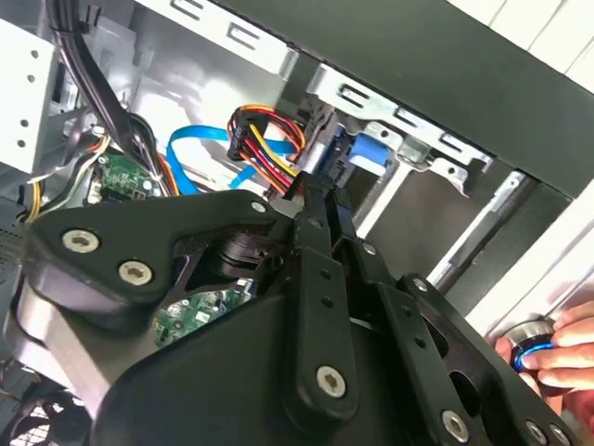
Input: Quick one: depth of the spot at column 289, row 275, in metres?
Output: around 0.09 metres
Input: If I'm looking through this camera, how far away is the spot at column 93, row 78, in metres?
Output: around 0.18 metres
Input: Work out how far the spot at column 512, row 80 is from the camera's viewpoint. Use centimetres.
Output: around 13 centimetres
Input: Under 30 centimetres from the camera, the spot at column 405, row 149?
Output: yes
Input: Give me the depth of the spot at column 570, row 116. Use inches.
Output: around 6 inches
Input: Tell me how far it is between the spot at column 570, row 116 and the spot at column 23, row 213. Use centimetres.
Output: around 41 centimetres
